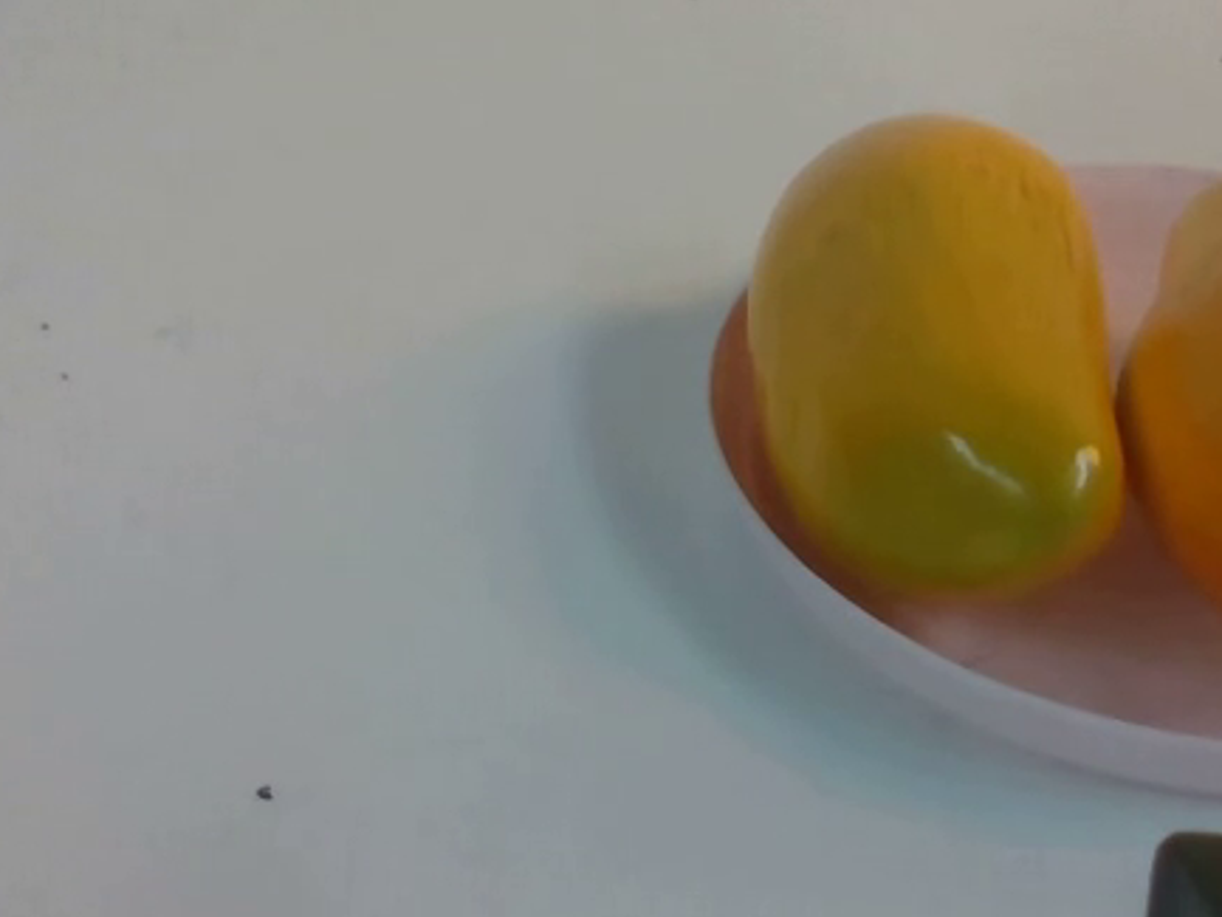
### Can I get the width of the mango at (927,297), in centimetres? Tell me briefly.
The breadth of the mango at (927,297) is about 6.2 cm.

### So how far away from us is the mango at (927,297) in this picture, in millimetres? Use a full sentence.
The estimated depth of the mango at (927,297) from the camera is 286 mm.

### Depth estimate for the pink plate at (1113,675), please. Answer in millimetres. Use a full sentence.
Measured from the camera, the pink plate at (1113,675) is 294 mm away.

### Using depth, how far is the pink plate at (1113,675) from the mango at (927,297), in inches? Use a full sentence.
The real-world distance between the pink plate at (1113,675) and the mango at (927,297) is approximately 2.9 in.

